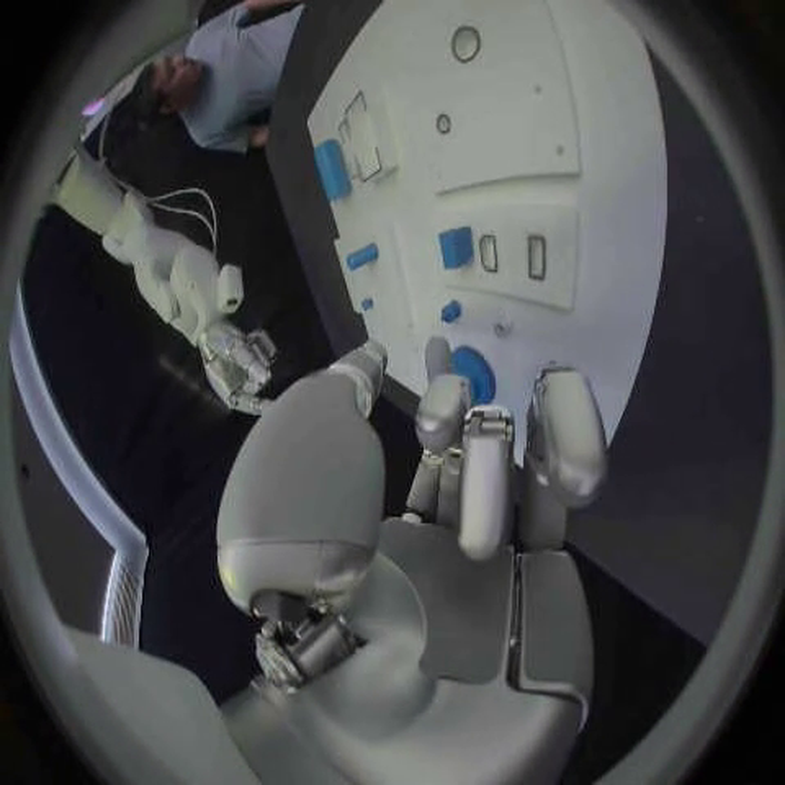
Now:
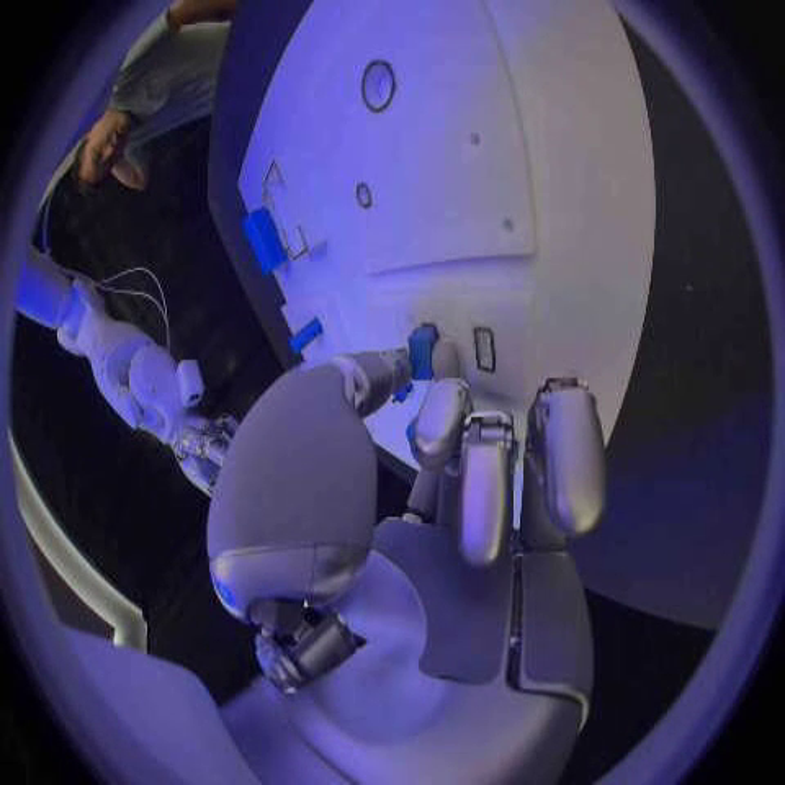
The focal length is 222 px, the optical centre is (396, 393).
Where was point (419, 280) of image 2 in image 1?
[483, 197]
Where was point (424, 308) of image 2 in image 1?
[483, 221]
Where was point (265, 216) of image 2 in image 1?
[336, 147]
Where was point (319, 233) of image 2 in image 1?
[395, 155]
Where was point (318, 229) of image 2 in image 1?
[394, 152]
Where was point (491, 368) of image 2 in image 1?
[541, 276]
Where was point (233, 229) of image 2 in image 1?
[293, 166]
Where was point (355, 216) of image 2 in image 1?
[433, 141]
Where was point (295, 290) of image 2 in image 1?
[354, 217]
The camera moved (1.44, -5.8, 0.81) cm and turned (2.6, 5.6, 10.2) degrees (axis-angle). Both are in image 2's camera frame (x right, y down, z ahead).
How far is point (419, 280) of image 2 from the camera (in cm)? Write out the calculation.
In image 1: (483, 197)
Lens distortion: too large to triangulate
Depth ≈ 12.6 cm
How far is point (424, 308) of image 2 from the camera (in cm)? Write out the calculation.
In image 1: (483, 221)
Lens distortion: too large to triangulate
Depth ≈ 13.3 cm
